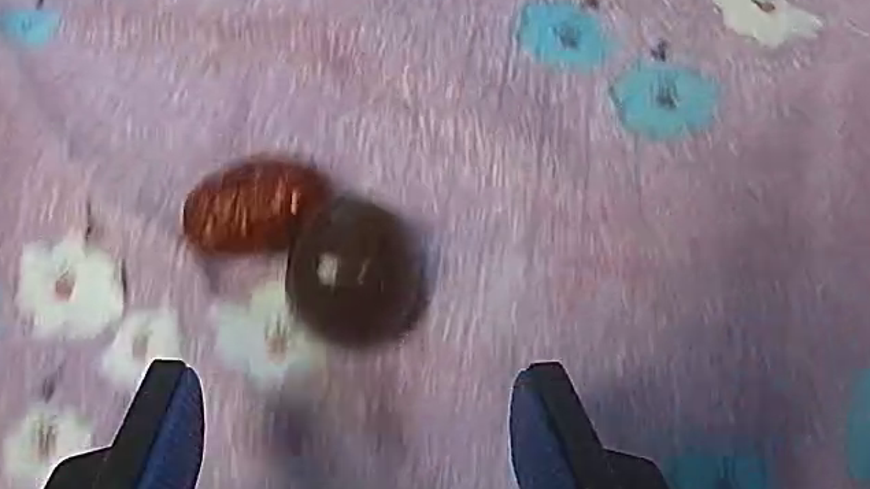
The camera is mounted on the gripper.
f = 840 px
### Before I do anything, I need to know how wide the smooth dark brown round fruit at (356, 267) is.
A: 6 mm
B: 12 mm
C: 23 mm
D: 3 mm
C

